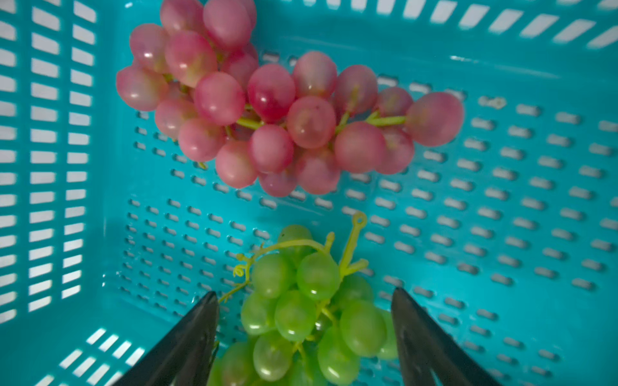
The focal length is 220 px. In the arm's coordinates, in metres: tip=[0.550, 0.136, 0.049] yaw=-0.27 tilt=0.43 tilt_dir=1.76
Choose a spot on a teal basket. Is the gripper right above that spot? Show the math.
Teal basket: at (501, 217)
Going straight down, the gripper lands at: (303, 308)
Gap right in the image ≈ 0.090 m
Gap up in the image ≈ 0.036 m
Image right, in the arm's axes = (cos(yaw), sin(yaw)) = (cos(-0.27), sin(-0.27)) = (0.964, -0.267)
Image up, in the arm's axes = (-sin(yaw), cos(yaw)) = (0.267, 0.964)
Move = gap right × image right + gap up × image up = 0.090 × (0.964, -0.267) + 0.036 × (0.267, 0.964) = (0.096, 0.011) m
Goal = tip + move = (0.550, 0.136) + (0.096, 0.011) = (0.646, 0.147) m
Length of the move = √(0.096² + 0.011²) = 0.097 m
Lined up (within 0.02 m)? 0.097 ≥ 0.02, so no
